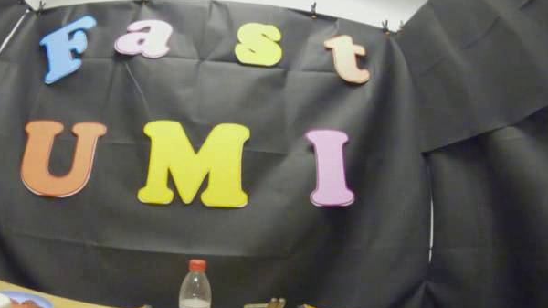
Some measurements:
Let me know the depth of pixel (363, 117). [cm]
115.4 cm
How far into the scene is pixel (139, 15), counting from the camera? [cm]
109.2 cm
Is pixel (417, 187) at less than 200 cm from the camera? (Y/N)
Y
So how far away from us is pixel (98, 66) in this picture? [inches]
38.4 in
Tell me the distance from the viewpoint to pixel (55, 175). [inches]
31.8 in
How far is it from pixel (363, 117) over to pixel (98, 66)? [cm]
109.4 cm
